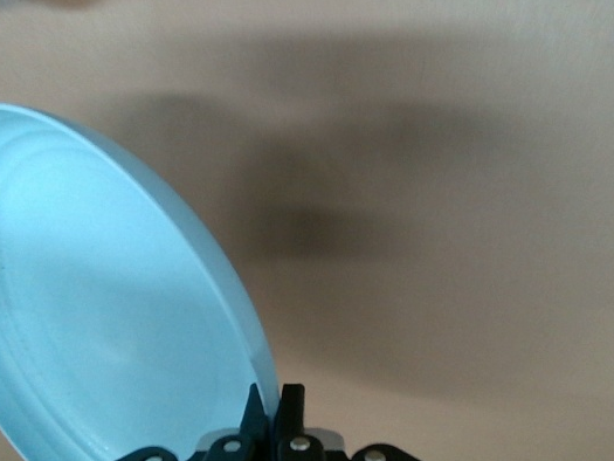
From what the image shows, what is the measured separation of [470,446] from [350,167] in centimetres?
22.9

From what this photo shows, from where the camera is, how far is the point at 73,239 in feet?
0.59

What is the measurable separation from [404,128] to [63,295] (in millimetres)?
194

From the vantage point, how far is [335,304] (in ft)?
1.04

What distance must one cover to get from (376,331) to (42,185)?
22.6cm

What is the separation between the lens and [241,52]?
0.880 ft

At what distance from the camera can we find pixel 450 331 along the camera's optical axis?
0.30m

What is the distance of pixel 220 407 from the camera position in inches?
7.17

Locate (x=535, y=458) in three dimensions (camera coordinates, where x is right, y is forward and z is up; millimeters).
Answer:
(165, 321, -165)

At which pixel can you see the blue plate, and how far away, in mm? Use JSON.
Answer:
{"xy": [84, 310], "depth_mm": 195}

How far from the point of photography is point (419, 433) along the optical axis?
0.34 metres

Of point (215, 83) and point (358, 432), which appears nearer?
point (215, 83)

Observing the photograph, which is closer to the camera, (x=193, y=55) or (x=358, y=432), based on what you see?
(x=193, y=55)

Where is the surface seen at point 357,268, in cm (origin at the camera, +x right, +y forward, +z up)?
(3.3, 30.2, -2.5)

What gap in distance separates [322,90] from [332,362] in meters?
0.19

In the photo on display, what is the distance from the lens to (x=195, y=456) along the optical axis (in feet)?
0.39

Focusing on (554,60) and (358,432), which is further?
(358,432)

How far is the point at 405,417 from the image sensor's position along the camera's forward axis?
1.111ft
